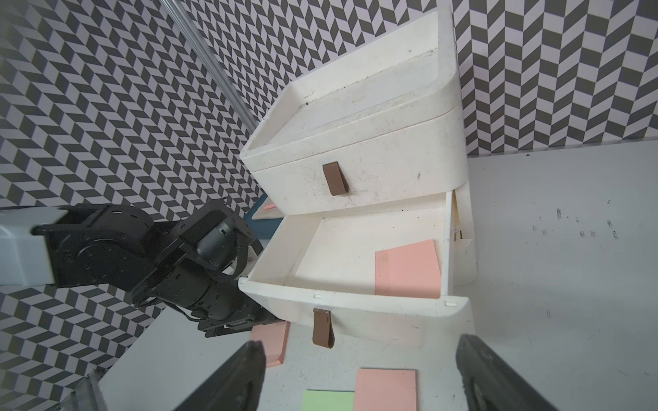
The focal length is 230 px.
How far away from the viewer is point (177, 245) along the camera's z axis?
0.252 metres

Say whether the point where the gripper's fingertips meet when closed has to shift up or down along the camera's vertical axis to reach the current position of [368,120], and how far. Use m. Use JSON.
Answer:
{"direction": "up", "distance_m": 0.128}

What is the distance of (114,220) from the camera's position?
233mm

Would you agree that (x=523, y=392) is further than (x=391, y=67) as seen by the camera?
No

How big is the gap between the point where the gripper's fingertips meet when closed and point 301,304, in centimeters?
14.3

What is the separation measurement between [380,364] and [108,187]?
0.681m

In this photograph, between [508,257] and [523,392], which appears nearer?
[523,392]

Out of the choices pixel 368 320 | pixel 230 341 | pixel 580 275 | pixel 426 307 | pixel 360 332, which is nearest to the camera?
pixel 426 307

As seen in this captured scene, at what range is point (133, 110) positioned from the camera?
562 millimetres

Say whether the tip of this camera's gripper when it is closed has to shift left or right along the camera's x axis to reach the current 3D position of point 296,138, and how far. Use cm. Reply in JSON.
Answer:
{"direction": "left", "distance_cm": 5.2}

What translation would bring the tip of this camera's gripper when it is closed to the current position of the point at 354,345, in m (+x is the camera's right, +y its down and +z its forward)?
(0.014, 0.118, 0.221)

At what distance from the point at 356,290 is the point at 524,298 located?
0.661 ft

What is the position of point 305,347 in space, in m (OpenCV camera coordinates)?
(-0.052, 0.186, 0.342)

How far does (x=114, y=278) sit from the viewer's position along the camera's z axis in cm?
22.6

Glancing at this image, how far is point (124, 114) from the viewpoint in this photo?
0.550 meters

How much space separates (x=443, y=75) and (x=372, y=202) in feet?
0.440

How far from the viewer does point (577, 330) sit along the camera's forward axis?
0.238 metres

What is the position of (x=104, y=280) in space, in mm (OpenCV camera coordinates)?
(-230, 61, 223)

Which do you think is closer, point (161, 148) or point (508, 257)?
point (508, 257)

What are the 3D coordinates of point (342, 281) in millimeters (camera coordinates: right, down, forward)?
(3, 81, 294)

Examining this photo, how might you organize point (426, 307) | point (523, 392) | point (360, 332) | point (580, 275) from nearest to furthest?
point (523, 392) < point (426, 307) < point (360, 332) < point (580, 275)

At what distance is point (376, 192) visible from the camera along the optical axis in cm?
25.9

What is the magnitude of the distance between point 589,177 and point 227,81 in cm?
87.8

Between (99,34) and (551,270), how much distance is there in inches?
36.88

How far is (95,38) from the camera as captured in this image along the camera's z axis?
506mm

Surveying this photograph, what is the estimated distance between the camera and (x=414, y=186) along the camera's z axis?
0.238 m

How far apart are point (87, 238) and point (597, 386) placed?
47.7 cm
